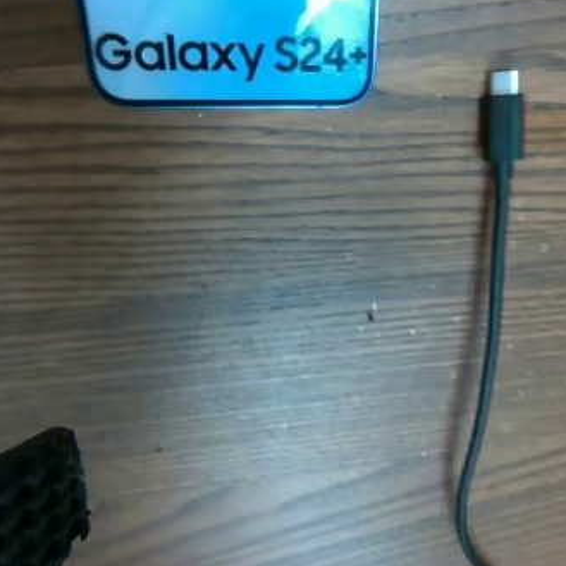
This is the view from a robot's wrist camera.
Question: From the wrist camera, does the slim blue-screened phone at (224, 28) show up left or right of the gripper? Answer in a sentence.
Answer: To bring the tool in line with the slim blue-screened phone at (224, 28), nudge it left.

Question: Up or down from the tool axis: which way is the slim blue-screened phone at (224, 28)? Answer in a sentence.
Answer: For pointing at the slim blue-screened phone at (224, 28), the required vertical shift in gripper coordinates is up.

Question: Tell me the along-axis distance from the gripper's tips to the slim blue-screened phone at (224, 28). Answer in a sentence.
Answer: Projected onto the approach axis, the distance from the fingertips to the slim blue-screened phone at (224, 28) comes to 8.3 centimeters.

